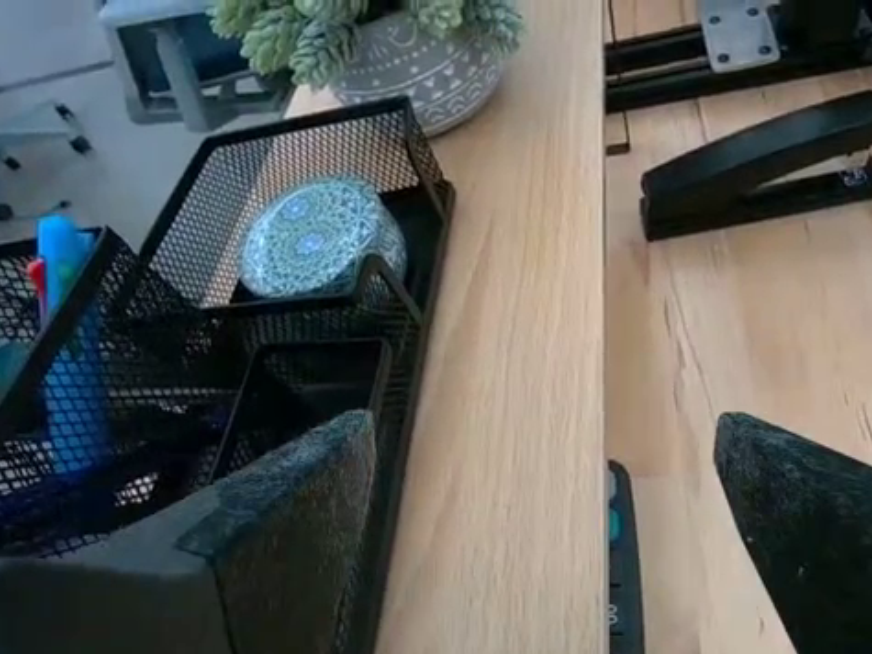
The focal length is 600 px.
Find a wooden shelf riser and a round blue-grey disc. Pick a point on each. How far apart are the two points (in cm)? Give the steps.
Wooden shelf riser: pixel (511, 331), depth ≈ 22.8 cm
Round blue-grey disc: pixel (318, 236), depth ≈ 22.4 cm
Offset in the image plane ≈ 8.1 cm
Depth offset = 22.8 − 22.4 = 0.4 cm
Distance = √(offset in the image plane² + depth offset²) = √(8.1² + 0.4²) = 8.1 cm
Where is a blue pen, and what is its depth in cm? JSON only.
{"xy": [72, 359], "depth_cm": 15.1}
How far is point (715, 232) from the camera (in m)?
0.409
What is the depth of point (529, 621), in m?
0.170
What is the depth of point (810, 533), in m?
0.080
